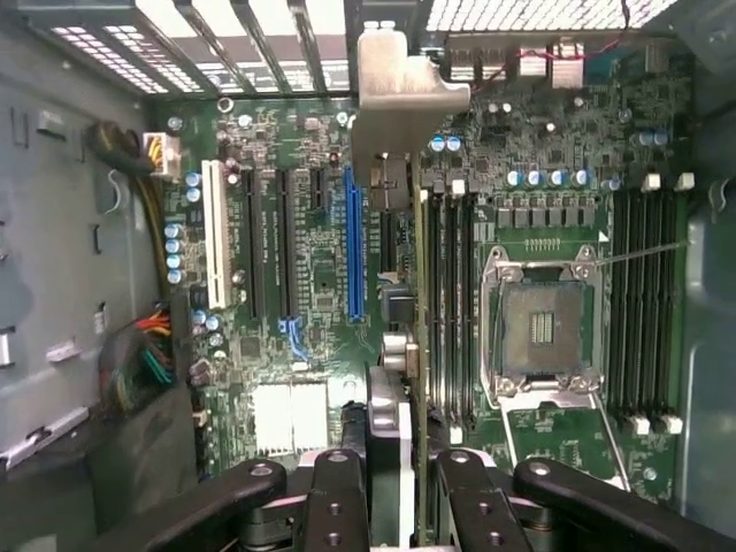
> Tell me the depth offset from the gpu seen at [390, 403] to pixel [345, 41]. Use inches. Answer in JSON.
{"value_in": 2.8}
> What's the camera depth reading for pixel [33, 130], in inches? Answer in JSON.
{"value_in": 7.0}
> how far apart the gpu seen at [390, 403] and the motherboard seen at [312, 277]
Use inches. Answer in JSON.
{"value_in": 6.3}
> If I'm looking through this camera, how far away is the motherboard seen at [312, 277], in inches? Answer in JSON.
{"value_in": 11.0}
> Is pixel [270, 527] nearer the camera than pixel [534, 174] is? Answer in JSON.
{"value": true}
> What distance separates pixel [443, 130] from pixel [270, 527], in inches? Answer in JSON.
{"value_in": 9.4}
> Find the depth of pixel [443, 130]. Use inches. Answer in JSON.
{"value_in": 10.7}
